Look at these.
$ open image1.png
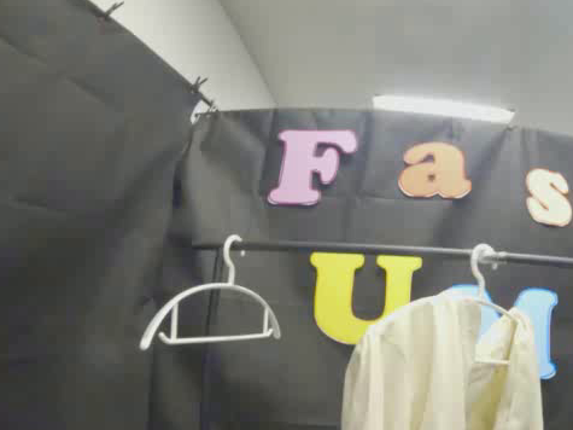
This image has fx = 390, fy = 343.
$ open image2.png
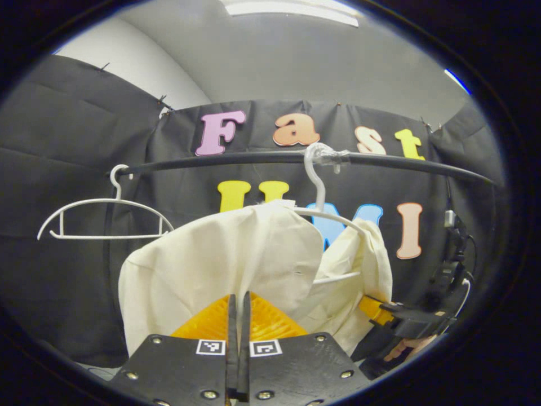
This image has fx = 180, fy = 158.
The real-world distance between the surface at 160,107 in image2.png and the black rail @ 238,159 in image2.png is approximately 1.368 metres.
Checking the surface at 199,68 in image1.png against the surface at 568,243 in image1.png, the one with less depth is the surface at 568,243 in image1.png.
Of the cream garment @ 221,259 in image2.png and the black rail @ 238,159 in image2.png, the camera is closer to the cream garment.
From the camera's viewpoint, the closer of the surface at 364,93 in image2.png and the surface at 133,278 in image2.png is the surface at 133,278 in image2.png.
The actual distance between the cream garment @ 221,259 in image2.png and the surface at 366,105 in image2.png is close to 2.949 metres.
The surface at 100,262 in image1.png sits 1.084 metres from the camera.
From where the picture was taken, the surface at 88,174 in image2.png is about 0.550 metres away.
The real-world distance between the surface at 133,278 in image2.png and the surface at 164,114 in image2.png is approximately 1.453 metres.
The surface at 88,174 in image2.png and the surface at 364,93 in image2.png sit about 3.052 metres from each other.
